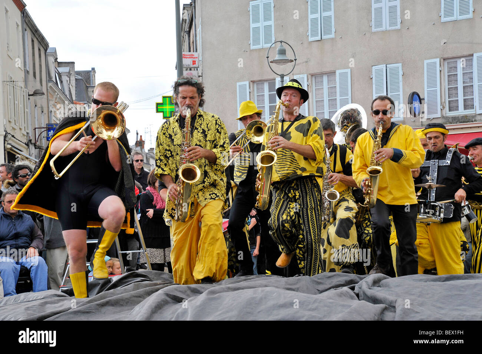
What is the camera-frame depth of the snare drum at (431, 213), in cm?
696.9
